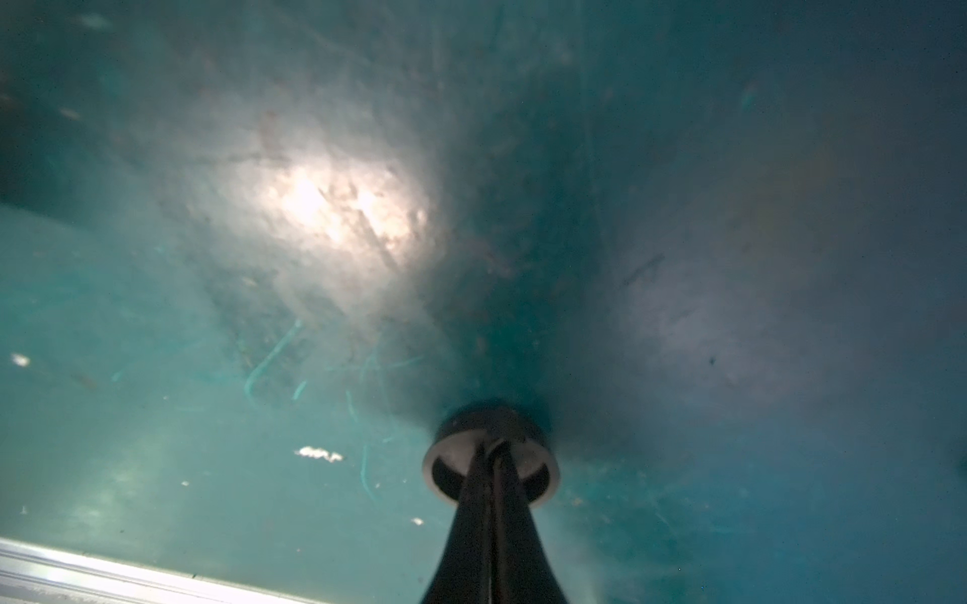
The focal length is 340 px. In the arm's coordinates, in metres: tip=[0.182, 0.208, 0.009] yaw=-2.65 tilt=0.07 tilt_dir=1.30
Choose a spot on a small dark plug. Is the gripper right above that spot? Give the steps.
Small dark plug: at (455, 454)
Going straight down, the gripper lands at: (484, 461)
Offset right in the picture: about -0.008 m
Offset up in the picture: about 0.009 m
Picture right, in the arm's axes = (cos(yaw), sin(yaw)) = (cos(-2.65), sin(-2.65)) = (-0.882, -0.472)
Picture up, in the arm's axes = (-sin(yaw), cos(yaw)) = (0.472, -0.882)
Move = offset right * picture right + offset up * picture up = -0.008 * (-0.882, -0.472) + 0.009 * (0.472, -0.882) = (0.011, -0.004) m
New position = tip + move = (0.182, 0.208) + (0.011, -0.004) = (0.193, 0.204) m
Distance to move = sqrt(0.011^2 + (-0.004)^2) = 0.012 m
Lined up (within 0.02 m)? 0.012 < 0.02, so yes
